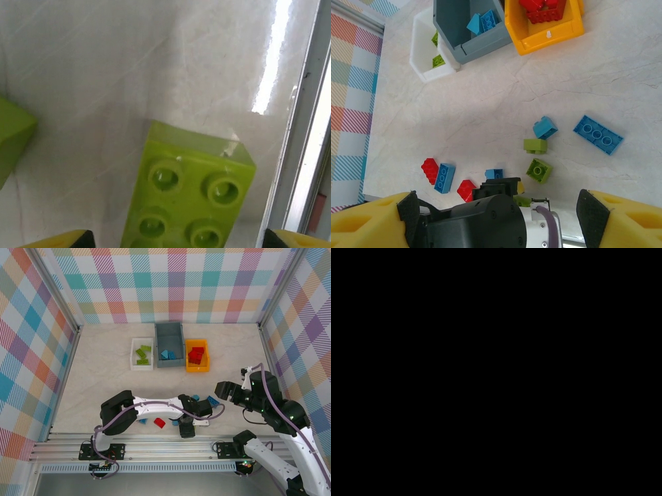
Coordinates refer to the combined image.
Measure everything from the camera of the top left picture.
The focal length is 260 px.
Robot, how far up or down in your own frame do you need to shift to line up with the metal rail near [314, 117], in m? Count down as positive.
-0.042
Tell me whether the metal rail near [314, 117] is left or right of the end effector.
right
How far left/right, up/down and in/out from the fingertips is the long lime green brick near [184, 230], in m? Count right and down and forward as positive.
[0.001, -0.015, -0.009]
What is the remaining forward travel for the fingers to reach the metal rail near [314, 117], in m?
0.015
